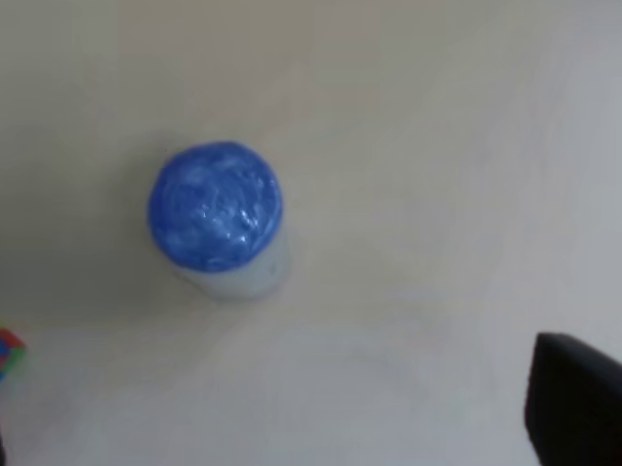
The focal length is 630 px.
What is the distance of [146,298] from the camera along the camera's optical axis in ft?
1.35

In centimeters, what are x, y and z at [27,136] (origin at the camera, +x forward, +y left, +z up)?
(44.3, 19.6, 6.6)

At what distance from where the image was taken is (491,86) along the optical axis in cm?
45.3

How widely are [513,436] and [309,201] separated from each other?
0.656ft

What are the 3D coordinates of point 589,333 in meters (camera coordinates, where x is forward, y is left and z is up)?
(0.407, -0.181, -0.065)

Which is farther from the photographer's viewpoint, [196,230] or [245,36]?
[245,36]

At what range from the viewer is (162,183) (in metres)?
0.31

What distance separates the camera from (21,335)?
0.41 meters

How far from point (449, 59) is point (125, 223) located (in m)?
0.26

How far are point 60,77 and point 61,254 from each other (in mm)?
130

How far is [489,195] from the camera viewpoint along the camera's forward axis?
43.2 centimetres

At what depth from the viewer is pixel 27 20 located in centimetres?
46.7

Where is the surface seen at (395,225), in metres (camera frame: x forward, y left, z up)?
(0.426, -0.057, 0.005)

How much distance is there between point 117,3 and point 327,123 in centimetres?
18.0

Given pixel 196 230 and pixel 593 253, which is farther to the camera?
pixel 593 253

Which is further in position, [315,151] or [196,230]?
[315,151]

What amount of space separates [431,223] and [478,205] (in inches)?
1.36

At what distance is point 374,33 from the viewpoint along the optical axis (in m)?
0.47

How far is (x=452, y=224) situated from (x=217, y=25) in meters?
0.22

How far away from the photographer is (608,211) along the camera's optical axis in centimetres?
42.8

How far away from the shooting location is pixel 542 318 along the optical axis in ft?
1.34
